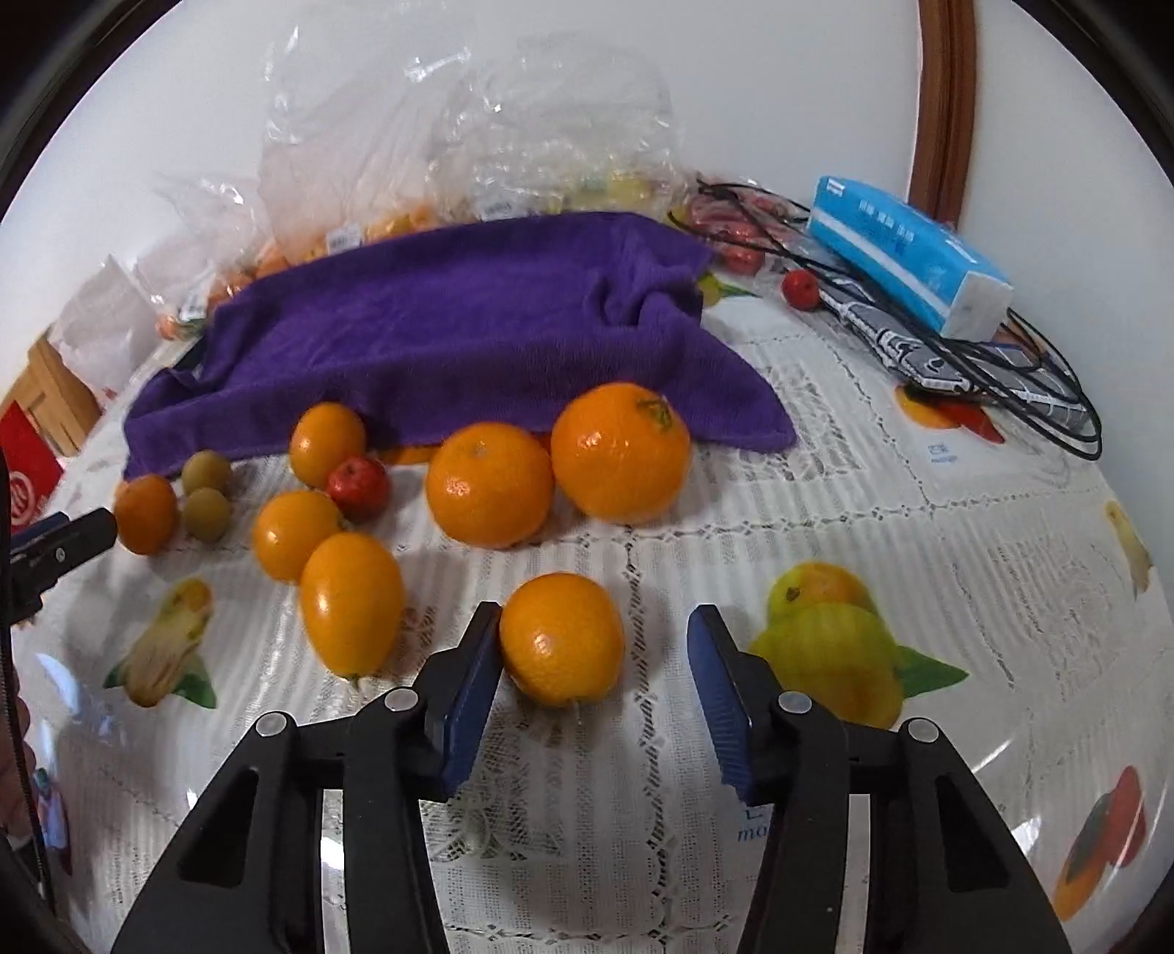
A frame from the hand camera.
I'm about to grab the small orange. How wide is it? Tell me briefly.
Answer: Edge to edge, the small orange spans 2.9 centimeters.
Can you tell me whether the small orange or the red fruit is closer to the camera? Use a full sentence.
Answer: Weighing the small orange against the red fruit for camera distance, the nearer is the small orange.
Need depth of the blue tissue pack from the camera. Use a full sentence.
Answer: From the viewpoint of this photo, the blue tissue pack is 20.8 centimeters away.
